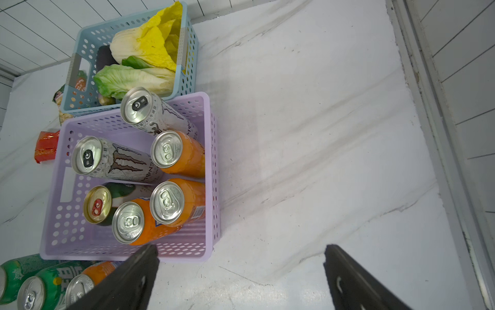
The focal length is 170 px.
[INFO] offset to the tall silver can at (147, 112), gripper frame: 5.3 inches to the left, then 1.1 inches up, then 7.1 inches forward
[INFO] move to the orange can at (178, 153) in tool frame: 3.8 inches to the left, then 0.9 inches down, then 6.5 inches forward
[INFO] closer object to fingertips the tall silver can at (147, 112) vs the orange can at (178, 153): the orange can
